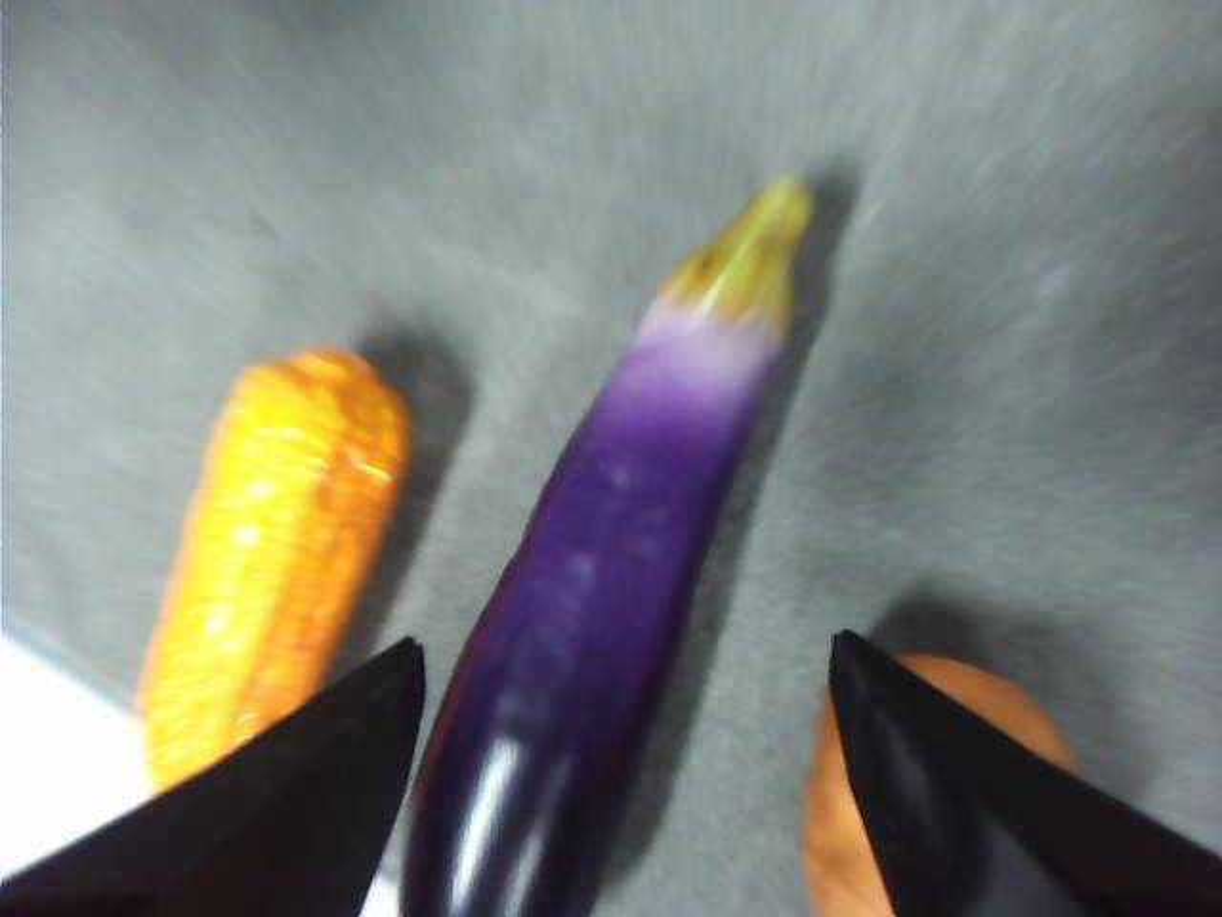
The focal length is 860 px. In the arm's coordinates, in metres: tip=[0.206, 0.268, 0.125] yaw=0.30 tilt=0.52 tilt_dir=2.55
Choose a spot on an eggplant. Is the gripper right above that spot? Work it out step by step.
Eggplant: pixel (611, 556)
Spot straight below the gripper: (762, 585)
Gap right in the picture: about -0.023 m
Gap up in the picture: about 0.009 m
Picture right, in the arm's axes = (cos(yaw), sin(yaw)) = (cos(0.30), sin(0.30)) = (0.955, 0.296)
Picture up, in the arm's axes = (-sin(yaw), cos(yaw)) = (-0.296, 0.955)
Move = gap right * picture right + gap up * picture up = -0.023 * (0.955, 0.296) + 0.009 * (-0.296, 0.955) = (-0.025, 0.002) m
Goal = tip + move = (0.206, 0.268) + (-0.025, 0.002) = (0.181, 0.270) m
Length of the move = sqrt((-0.025)^2 + 0.002^2) = 0.025 m
Lined up (within 0.02 m)? 0.025 >= 0.02, so no
